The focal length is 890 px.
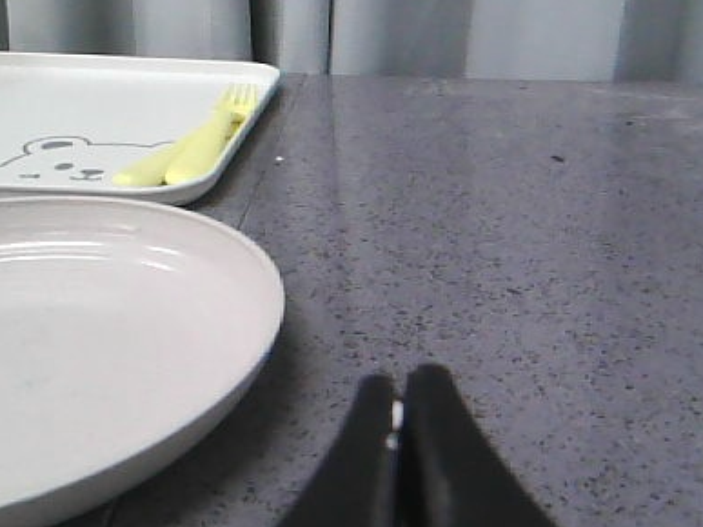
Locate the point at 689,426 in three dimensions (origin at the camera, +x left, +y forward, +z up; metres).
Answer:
(-0.110, 0.291, -0.052)

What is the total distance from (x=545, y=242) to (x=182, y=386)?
0.633 feet

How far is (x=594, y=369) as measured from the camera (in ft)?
1.052

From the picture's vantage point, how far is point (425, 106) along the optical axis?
0.629 m

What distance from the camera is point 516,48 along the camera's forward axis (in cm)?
70.8

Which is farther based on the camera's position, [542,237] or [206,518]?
[542,237]

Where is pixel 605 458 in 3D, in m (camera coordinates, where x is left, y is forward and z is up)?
(-0.078, 0.276, -0.059)

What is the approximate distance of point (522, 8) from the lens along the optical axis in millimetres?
691

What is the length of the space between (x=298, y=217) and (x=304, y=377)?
14.1 centimetres

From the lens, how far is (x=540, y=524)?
0.079 meters

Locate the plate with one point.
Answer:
(6, 360)

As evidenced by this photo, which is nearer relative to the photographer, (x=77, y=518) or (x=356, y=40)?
(x=77, y=518)

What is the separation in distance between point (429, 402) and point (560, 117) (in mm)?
535

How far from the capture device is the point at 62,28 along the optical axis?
2.349ft

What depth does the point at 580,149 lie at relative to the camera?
1.776 feet

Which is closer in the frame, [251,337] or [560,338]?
[251,337]

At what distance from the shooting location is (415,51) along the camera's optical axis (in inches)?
28.22

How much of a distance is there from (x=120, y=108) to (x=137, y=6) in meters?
0.156
